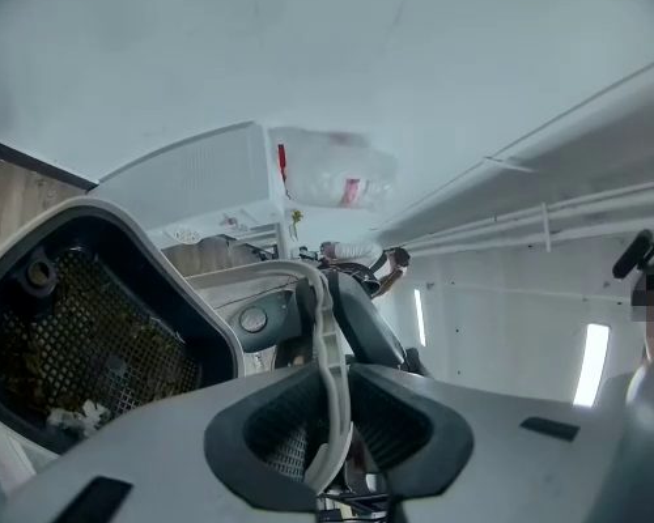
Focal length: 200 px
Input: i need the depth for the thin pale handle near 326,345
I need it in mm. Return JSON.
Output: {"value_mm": 107}
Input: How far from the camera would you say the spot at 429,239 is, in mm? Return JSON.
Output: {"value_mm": 2549}
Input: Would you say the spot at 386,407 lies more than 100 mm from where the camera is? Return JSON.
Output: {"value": false}
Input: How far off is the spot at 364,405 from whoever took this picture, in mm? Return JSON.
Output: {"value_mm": 86}
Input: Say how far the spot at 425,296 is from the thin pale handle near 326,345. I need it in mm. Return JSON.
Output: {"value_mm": 3858}
